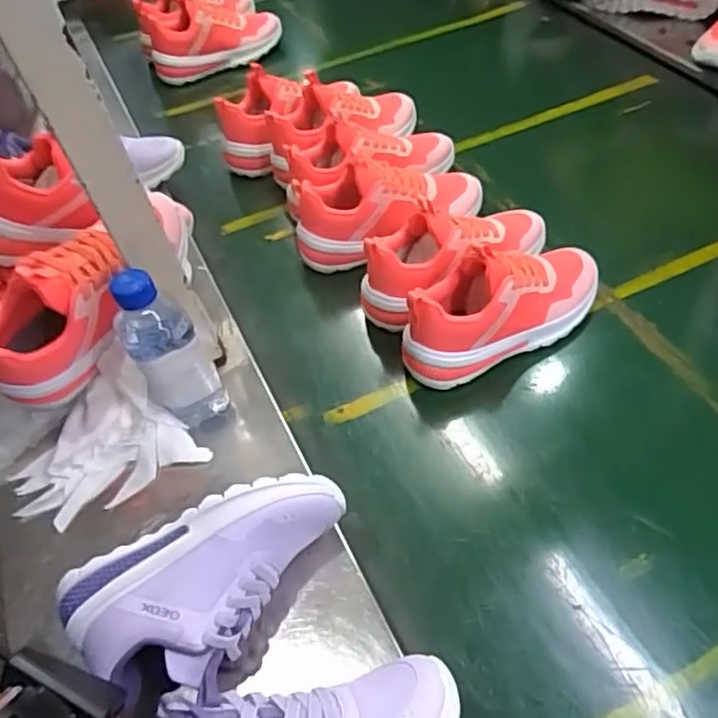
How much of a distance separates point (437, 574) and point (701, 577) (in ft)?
0.694

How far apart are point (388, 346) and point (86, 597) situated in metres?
0.380

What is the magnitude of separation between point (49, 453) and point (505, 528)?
0.427 m

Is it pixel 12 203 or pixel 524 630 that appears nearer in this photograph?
pixel 524 630

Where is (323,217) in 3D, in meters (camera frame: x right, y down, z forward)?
(-0.037, -0.159, 0.726)

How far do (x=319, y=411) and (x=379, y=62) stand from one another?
0.768 meters

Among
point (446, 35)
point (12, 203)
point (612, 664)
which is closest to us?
point (612, 664)

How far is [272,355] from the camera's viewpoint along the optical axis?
0.692 m

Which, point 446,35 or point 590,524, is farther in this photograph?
point 446,35

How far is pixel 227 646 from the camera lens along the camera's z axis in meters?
0.434

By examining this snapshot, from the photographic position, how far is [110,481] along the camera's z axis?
23.04 inches

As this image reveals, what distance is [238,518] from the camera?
45.0 centimetres

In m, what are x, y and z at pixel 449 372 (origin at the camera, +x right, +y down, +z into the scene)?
(0.091, 0.015, 0.614)

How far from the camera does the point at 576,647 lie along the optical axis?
45.7cm

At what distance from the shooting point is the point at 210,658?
430 mm

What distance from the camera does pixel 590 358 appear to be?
0.630 m

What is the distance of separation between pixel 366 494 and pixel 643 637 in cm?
25.5

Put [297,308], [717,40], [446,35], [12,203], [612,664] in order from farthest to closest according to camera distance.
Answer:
[446,35] > [717,40] > [297,308] > [12,203] > [612,664]

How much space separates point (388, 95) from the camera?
905 mm

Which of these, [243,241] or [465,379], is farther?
[243,241]

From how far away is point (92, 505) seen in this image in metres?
0.575

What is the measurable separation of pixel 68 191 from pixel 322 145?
1.074ft

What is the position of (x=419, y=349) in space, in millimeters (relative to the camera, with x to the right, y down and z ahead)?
(61, -8, 610)
